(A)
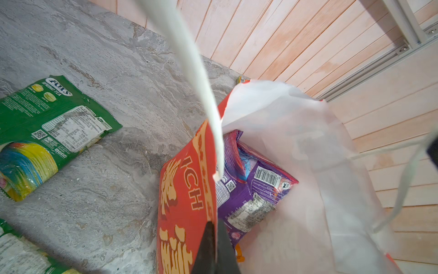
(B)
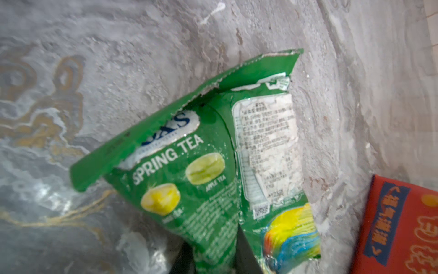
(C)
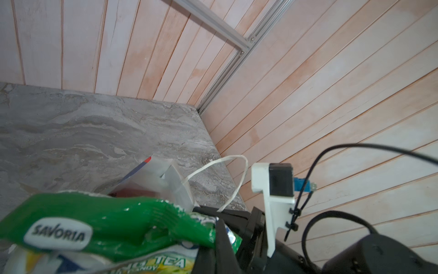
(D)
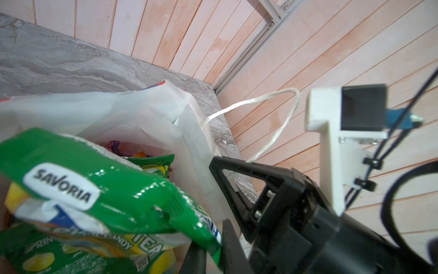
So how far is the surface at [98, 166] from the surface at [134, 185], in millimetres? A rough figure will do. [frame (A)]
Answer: 68 mm
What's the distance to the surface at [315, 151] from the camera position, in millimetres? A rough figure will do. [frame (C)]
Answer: 554 mm
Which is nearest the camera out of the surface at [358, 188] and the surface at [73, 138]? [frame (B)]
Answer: the surface at [73, 138]
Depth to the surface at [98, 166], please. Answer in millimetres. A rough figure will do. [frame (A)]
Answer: 270 mm
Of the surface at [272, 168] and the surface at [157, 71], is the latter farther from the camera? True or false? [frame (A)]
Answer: true
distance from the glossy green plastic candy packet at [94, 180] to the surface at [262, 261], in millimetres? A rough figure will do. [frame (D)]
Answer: 114 mm
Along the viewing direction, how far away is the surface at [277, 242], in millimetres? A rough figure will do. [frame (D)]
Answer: 103 mm
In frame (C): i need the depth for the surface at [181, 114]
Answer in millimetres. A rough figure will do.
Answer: 728 mm
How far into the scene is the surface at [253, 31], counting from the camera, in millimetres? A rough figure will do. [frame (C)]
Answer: 622 mm
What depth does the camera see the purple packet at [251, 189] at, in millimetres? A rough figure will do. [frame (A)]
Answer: 208 mm
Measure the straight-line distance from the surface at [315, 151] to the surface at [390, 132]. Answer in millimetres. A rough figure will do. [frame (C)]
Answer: 186 mm
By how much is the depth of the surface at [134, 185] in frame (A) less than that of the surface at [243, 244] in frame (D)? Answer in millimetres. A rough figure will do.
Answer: 111 mm
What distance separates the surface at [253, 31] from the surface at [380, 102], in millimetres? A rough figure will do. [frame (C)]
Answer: 480 mm
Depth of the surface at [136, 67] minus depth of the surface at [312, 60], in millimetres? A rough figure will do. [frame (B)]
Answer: -72 mm
